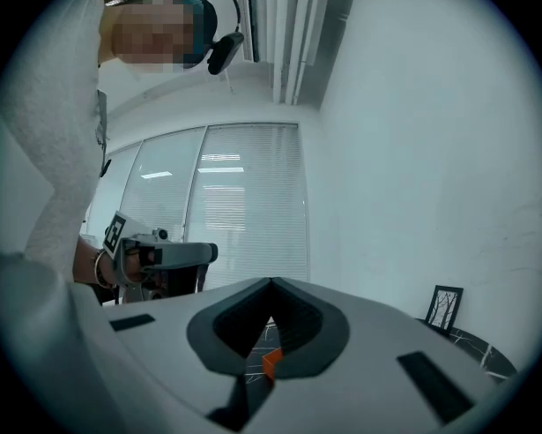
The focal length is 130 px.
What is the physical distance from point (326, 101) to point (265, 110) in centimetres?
72.1

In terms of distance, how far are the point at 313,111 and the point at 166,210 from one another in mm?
2031

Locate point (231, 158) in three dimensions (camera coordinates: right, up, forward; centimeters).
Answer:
(-39.6, 58.1, 121.8)

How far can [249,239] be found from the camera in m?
1.08

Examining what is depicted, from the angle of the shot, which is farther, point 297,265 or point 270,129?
point 270,129

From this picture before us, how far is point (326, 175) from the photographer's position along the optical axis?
47.03 inches

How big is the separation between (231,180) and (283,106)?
1190 millimetres

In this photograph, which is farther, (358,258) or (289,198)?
(289,198)

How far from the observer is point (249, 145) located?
4.096ft

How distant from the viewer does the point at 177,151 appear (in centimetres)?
122.9

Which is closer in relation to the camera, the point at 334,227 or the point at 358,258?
the point at 358,258

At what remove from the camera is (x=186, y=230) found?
106.5cm

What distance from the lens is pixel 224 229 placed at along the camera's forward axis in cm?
109.3

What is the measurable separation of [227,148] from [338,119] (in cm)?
111.2

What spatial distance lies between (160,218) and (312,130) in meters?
1.86

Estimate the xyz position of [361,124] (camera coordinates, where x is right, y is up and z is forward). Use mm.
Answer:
(602, 610, 659)

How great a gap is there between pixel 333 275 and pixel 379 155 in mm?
968

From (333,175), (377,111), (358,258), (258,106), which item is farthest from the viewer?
(258,106)

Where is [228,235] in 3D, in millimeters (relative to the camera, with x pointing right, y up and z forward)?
(-357, -161, 1085)

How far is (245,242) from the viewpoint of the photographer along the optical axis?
1.08m

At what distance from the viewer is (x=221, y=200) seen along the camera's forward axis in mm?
1138

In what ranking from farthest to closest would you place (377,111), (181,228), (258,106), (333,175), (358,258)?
(258,106)
(333,175)
(181,228)
(358,258)
(377,111)

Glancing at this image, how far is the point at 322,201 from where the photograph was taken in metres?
1.15
